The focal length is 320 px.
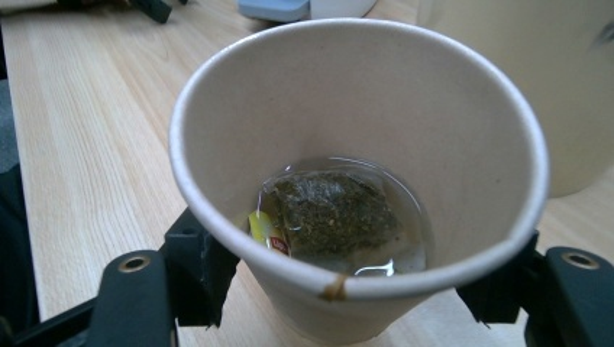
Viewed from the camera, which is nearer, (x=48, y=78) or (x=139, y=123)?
(x=139, y=123)

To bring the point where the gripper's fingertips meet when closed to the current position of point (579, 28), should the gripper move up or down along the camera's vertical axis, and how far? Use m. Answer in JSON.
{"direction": "up", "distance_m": 0.062}

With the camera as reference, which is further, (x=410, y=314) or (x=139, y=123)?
(x=139, y=123)

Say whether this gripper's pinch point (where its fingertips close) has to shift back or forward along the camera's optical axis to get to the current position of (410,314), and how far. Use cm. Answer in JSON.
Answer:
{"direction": "forward", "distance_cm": 3.1}

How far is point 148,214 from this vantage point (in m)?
0.179

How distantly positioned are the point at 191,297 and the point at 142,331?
2.2 cm

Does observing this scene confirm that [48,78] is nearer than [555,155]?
No

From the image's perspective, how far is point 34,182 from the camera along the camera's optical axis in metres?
0.197

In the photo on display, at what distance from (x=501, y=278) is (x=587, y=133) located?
0.126m

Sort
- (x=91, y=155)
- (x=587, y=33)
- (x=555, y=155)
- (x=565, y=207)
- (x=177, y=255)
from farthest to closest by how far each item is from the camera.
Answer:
(x=91, y=155)
(x=565, y=207)
(x=555, y=155)
(x=587, y=33)
(x=177, y=255)

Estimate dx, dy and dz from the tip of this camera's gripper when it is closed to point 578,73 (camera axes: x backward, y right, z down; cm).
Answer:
(-1.7, 10.4, -4.8)

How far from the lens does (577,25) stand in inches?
4.73

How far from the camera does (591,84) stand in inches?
5.14

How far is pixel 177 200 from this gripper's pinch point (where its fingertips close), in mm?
113

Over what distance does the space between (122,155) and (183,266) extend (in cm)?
17.6

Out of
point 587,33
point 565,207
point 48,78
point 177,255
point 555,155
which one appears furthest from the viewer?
point 48,78

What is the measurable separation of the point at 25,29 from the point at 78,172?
272 millimetres

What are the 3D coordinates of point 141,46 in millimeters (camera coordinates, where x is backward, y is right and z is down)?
(-317, -167, -128)

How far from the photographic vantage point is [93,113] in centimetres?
24.4

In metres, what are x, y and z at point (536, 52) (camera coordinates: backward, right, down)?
(-0.130, 0.096, -0.050)

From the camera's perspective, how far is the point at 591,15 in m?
0.117

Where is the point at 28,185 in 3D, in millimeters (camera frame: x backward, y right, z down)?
(-195, -174, 8)

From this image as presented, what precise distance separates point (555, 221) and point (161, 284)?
20.4 cm

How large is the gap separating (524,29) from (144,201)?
20.8cm

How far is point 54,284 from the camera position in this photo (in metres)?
0.152

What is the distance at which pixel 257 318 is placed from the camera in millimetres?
140

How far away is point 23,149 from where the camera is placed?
0.713 ft
